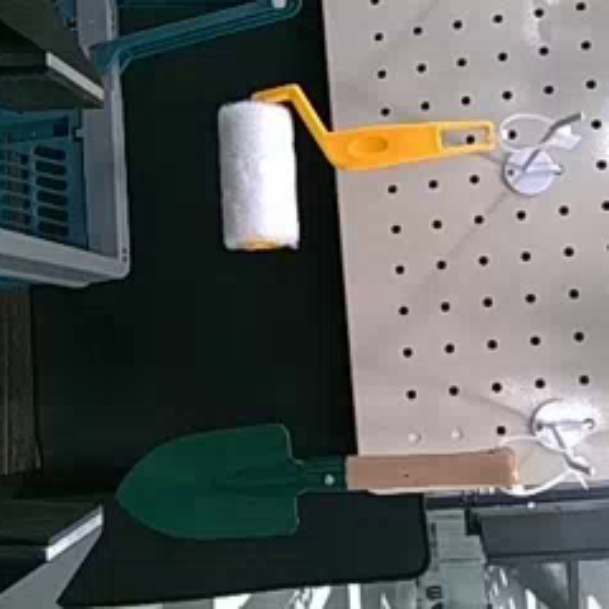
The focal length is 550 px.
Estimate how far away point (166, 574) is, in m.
0.425
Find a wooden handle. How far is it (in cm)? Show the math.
Pixel: (468, 470)
Edge pixels: (348, 476), (515, 467)
Span in the image = √((515 − 348)² + (476 − 467)²) = 167 px
Real span ≈ 8.7 cm
Depth = focal length × real span / span in the image = 550 × 8.7 / 167 = 28.7 cm
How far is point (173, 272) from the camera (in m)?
0.425
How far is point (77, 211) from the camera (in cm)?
30.4
